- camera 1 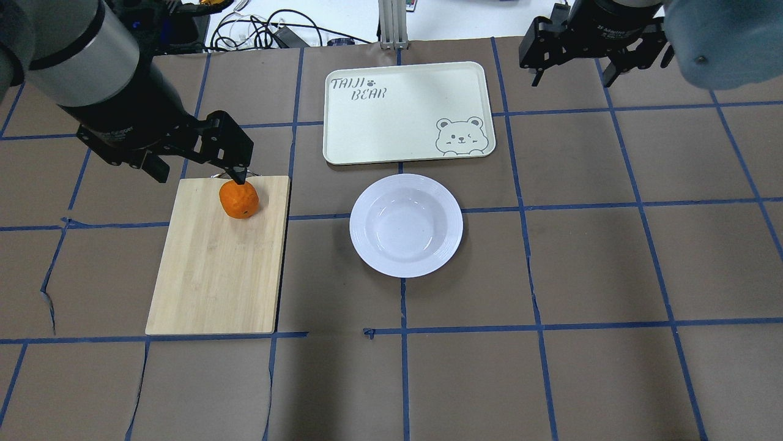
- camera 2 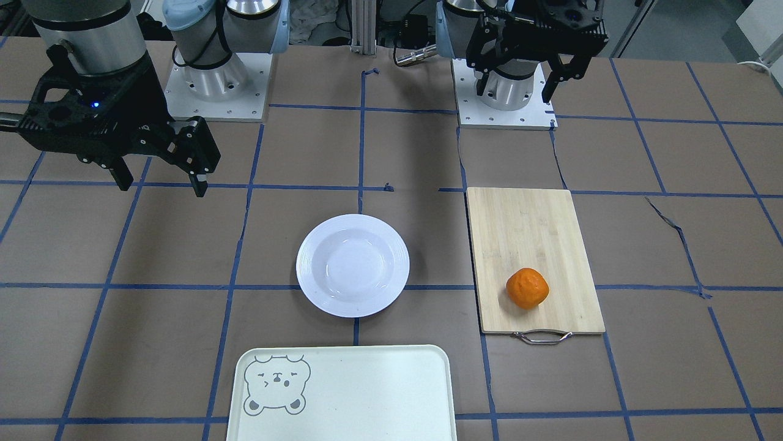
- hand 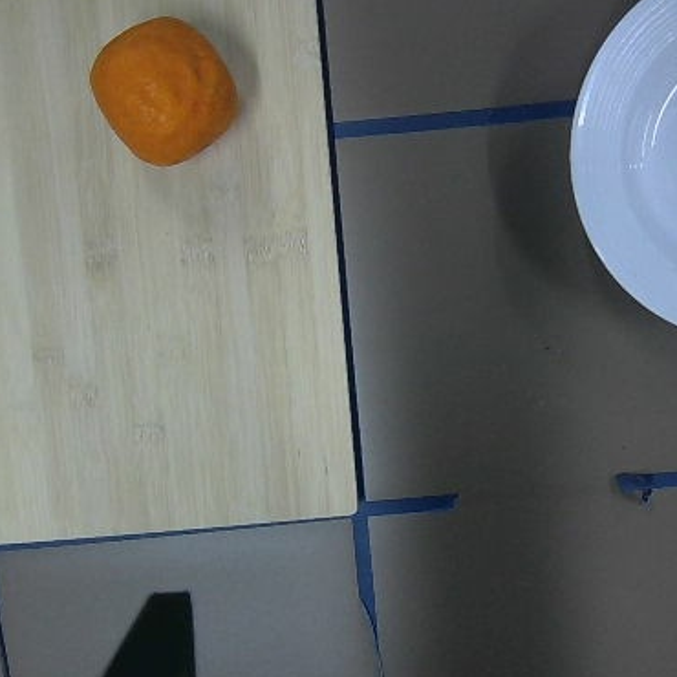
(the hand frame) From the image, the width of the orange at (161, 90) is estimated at 70 mm.
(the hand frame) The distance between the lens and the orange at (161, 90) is 428 mm.
